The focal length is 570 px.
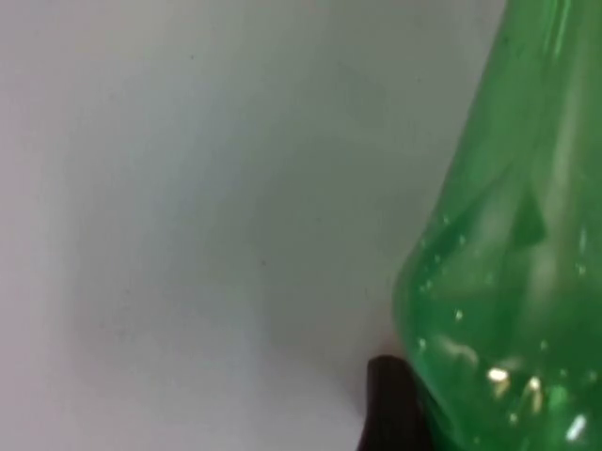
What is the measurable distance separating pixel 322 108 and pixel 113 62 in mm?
40

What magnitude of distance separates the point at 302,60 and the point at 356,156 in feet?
0.07

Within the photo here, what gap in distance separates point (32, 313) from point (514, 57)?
0.10 metres

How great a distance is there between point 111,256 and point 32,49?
4.1 centimetres

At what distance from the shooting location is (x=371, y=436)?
8.3 centimetres

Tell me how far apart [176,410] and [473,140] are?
3.24 inches

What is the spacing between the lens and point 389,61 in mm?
106

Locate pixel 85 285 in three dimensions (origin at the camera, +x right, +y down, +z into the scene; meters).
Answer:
(-0.044, 0.009, 0.118)

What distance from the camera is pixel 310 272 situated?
4.59 inches

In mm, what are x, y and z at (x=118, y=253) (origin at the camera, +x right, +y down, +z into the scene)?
(-36, 2, 116)

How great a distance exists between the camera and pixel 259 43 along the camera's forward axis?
0.347 feet

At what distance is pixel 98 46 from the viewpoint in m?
0.11

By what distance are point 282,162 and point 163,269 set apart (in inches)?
1.29

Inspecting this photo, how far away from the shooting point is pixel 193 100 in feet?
0.36

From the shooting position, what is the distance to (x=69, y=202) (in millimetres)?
113

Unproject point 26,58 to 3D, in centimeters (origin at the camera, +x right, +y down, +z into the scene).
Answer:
(-5.0, -3.4, 10.7)

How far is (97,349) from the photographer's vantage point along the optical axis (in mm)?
121

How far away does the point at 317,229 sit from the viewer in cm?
11.4
